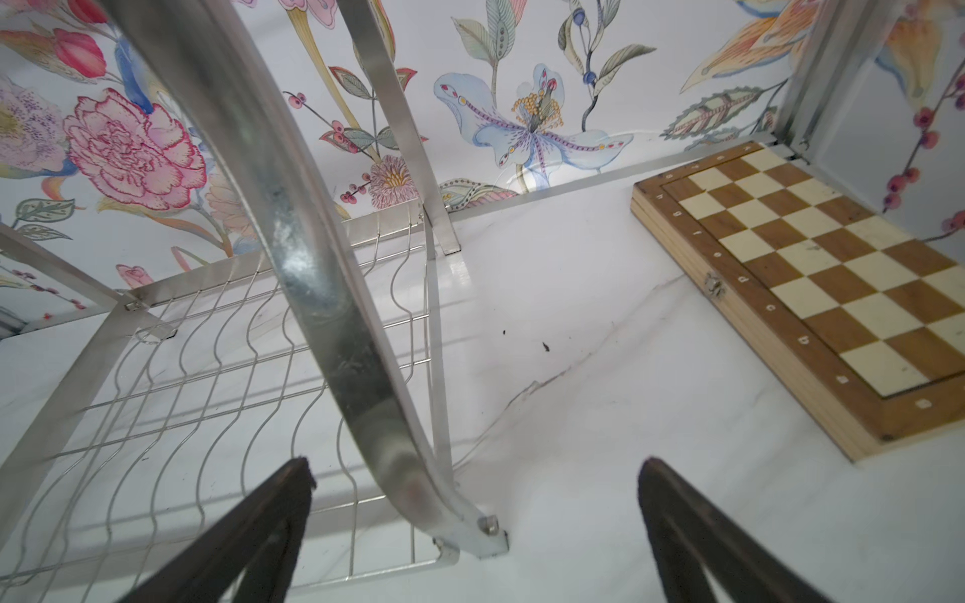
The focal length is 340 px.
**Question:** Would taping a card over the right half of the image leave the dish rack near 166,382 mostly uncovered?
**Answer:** Yes.

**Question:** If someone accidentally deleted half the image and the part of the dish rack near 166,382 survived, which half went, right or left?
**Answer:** Right.

